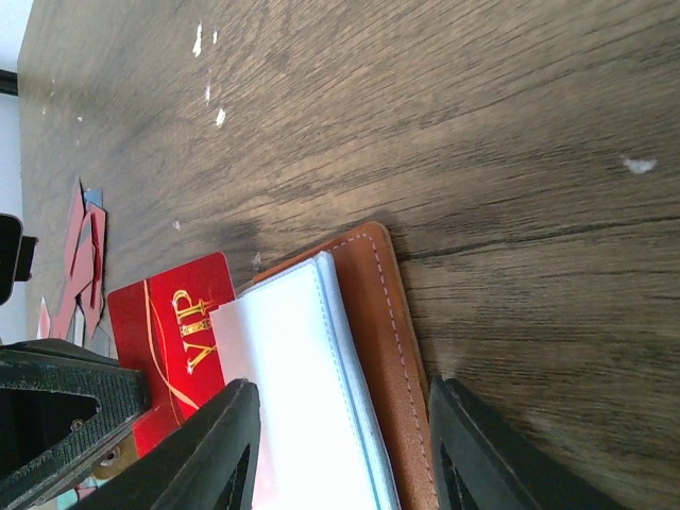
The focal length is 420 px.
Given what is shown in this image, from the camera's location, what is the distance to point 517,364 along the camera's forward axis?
0.085m

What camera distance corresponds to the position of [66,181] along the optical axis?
405mm

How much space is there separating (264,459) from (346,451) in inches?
1.61

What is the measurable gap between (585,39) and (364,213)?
6.2 centimetres

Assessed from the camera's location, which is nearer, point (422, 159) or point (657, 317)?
point (657, 317)

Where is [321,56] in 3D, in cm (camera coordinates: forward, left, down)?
(12.8, 0.5, -6.2)

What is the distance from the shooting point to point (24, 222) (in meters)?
0.619

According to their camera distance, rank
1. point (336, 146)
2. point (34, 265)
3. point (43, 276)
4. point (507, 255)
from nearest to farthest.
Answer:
1. point (507, 255)
2. point (336, 146)
3. point (43, 276)
4. point (34, 265)

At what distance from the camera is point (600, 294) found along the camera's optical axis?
0.074 m

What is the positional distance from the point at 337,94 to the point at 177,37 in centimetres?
13.0

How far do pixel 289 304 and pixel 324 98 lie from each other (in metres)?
0.064

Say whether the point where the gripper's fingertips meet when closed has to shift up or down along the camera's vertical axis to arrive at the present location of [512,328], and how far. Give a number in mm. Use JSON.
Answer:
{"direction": "up", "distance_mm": 19}

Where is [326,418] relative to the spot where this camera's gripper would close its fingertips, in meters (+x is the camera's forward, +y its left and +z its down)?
(0.017, 0.005, 0.010)

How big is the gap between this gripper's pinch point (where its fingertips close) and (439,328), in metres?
0.028

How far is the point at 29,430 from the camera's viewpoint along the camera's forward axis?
163mm

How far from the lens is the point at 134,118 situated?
0.840 feet

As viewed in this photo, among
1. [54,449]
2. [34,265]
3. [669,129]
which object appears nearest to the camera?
[669,129]

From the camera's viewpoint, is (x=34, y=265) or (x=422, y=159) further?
(x=34, y=265)

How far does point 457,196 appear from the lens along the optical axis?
9.5 centimetres

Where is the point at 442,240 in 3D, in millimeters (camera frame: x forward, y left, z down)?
(98, -25, -3)

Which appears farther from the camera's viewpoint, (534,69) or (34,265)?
(34,265)

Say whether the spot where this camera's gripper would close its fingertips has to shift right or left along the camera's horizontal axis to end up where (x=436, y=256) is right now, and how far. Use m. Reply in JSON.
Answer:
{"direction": "right", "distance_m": 0.022}

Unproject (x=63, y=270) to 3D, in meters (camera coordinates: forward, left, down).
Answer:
(0.417, 0.279, 0.016)

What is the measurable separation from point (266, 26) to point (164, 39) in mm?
102

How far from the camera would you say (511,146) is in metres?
0.086

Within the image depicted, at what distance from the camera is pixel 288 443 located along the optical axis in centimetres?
12.4
